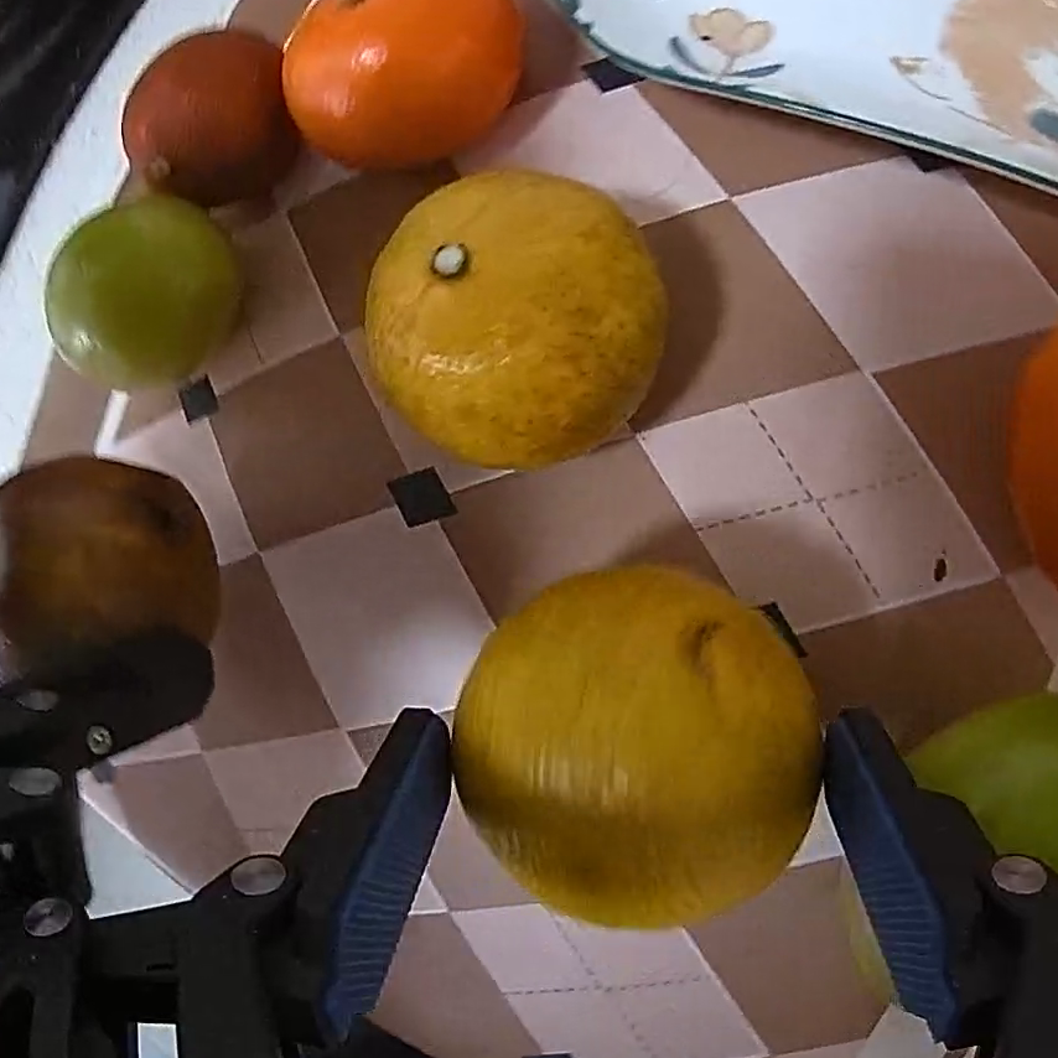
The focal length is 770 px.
- If the round yellow citrus fruit @ (637,741) were stacked directly on top of the green apple @ (1049,791), which way would the round yellow citrus fruit @ (637,741) have to shift sideways in the image: left or right?
- right
- For a loop over y counting down from height-1 in top-left-origin pixel coordinates, which is reached first, the dark red apple @ (89,561) or the round yellow citrus fruit @ (637,741)?
- the round yellow citrus fruit
- Exchanging the round yellow citrus fruit @ (637,741) with the green apple @ (1049,791), does the round yellow citrus fruit @ (637,741) travel toward the image's left or right side?
- right
